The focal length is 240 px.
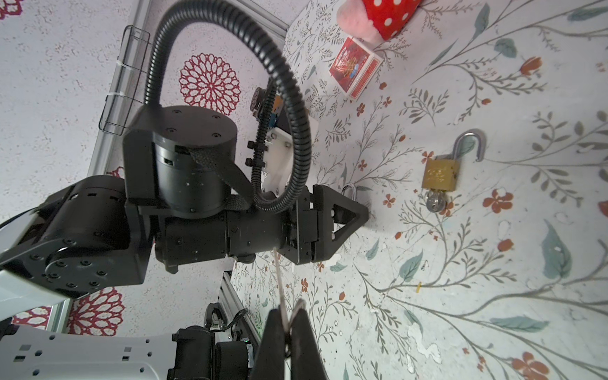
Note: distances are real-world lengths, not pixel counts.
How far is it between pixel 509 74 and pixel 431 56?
83 millimetres

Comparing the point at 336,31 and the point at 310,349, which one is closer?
the point at 310,349

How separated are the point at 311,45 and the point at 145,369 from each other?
0.614m

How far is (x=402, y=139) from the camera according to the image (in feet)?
0.854

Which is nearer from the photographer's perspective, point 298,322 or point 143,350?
point 298,322

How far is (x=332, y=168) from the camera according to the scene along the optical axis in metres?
0.356

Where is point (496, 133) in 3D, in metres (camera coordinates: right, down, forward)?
(0.146, -0.041, 0.189)

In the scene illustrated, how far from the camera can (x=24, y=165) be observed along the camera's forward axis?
0.472m

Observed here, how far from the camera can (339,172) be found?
1.119 feet

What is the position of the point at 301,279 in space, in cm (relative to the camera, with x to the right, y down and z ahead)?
(-0.5, 12.8, 36.2)

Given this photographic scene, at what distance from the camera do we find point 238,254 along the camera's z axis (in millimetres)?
207

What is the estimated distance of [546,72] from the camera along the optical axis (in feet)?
0.565

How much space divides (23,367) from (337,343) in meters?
0.346

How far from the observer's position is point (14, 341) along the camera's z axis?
24.4 centimetres

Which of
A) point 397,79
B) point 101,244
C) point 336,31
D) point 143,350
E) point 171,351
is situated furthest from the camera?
point 336,31

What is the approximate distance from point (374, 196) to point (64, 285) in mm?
278

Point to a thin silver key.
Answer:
[296,308]

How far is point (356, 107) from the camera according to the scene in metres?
0.338
